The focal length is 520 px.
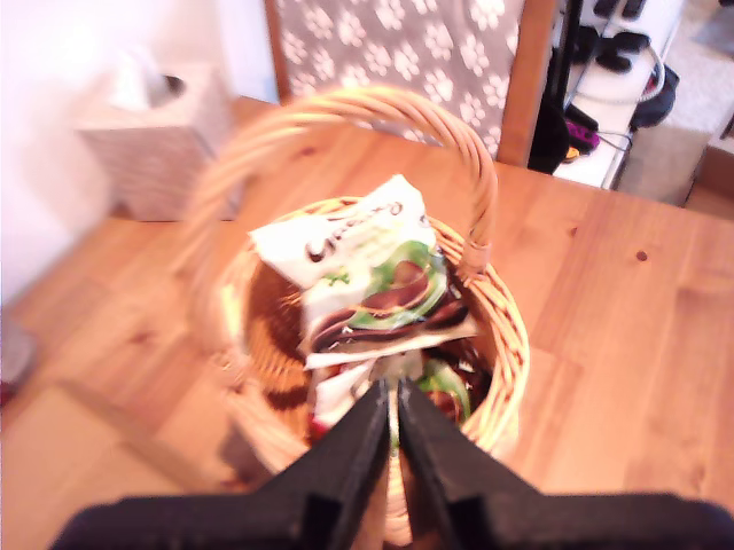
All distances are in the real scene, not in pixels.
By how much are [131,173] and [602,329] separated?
1.595 ft

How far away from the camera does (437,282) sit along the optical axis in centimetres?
31.4

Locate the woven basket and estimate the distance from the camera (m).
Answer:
(487, 345), 0.319 m

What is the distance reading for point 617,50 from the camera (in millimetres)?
1127

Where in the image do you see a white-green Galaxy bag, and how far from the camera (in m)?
[367, 269], 0.327 m

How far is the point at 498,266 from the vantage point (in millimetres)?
484

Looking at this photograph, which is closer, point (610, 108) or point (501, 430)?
point (501, 430)

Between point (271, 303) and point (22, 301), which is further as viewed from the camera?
point (22, 301)

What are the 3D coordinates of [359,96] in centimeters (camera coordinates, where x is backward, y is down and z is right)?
(-24.4, -8.7, -0.7)

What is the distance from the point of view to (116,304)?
508 mm

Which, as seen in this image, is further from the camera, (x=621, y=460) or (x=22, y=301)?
(x=22, y=301)

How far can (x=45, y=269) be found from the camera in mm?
555

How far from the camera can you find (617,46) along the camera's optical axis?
44.30 inches

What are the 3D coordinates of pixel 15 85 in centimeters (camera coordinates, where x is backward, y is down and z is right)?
(-46.4, -17.6, -32.2)

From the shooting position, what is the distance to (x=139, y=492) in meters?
0.349

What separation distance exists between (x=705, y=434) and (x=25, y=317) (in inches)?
23.60

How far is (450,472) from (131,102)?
53.2 cm

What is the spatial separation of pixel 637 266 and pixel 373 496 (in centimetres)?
43.5

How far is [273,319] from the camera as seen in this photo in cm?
36.1
